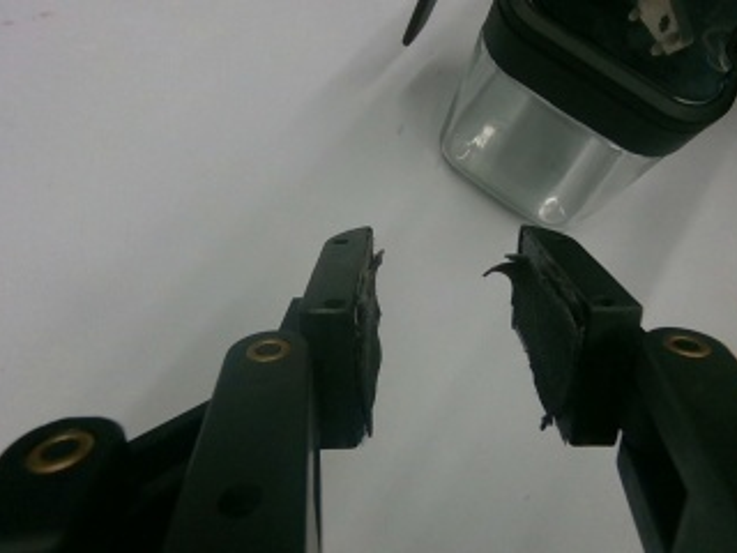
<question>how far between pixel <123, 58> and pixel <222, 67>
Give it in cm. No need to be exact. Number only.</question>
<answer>4</answer>
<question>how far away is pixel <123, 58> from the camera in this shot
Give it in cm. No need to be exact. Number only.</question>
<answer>21</answer>
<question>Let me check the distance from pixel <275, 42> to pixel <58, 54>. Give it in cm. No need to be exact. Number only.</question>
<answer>9</answer>
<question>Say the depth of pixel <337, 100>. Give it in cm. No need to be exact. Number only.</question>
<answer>22</answer>
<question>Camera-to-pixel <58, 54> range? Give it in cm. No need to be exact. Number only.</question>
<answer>21</answer>
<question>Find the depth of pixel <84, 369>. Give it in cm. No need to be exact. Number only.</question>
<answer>18</answer>
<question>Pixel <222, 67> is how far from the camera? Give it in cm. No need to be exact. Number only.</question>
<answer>22</answer>
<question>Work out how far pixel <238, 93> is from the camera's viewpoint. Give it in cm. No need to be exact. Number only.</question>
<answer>22</answer>
